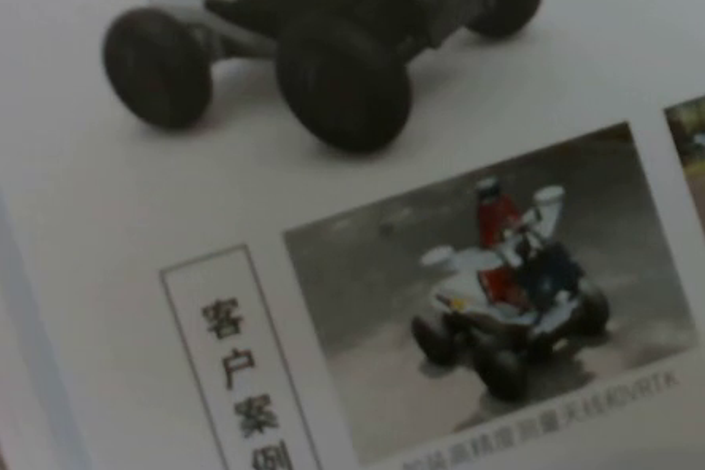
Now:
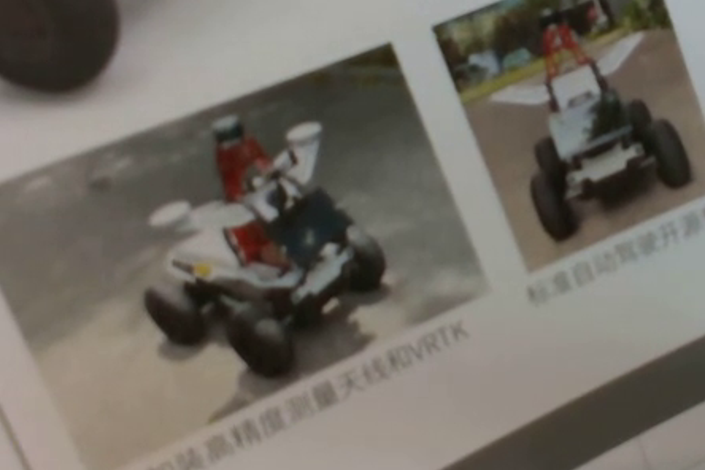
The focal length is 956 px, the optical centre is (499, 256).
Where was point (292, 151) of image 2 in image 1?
[538, 210]
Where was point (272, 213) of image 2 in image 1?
[517, 261]
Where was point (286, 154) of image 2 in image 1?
[533, 212]
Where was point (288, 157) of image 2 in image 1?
[534, 215]
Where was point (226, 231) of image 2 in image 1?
[479, 273]
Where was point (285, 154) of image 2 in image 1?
[532, 212]
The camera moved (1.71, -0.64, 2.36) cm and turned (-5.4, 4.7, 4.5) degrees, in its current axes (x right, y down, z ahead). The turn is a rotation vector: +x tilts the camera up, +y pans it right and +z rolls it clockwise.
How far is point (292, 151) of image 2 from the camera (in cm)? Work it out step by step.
In image 1: (538, 210)
Lens distortion: small
Without the rotation = (538, 210) rotated by (5.4, -4.7, -4.5) degrees = (452, 119)
Disparity in x = 452 - 292 = 160 px
Pixels from centre = 452 - 499 = -47 px
Depth = (focal length × move right - pixels from centre × move ahead) / disparity = (956 × 1.71 - (-47) × 2.36) / 160 = (1634.76 - (-110.92)) / 160 = 1745.68 / 160 = 10.9 cm
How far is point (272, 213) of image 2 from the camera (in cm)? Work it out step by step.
In image 1: (517, 261)
Lens distortion: small
Without the rotation = (517, 261) rotated by (5.4, -4.7, -4.5) degrees = (435, 172)
Disparity in x = 435 - 272 = 163 px
Pixels from centre = 435 - 499 = -64 px
Depth = (focal length × move right - pixels from centre × move ahead) / disparity = (956 × 1.71 - (-64) × 2.36) / 163 = (1634.76 - (-151.04)) / 163 = 1785.8 / 163 = 11.0 cm
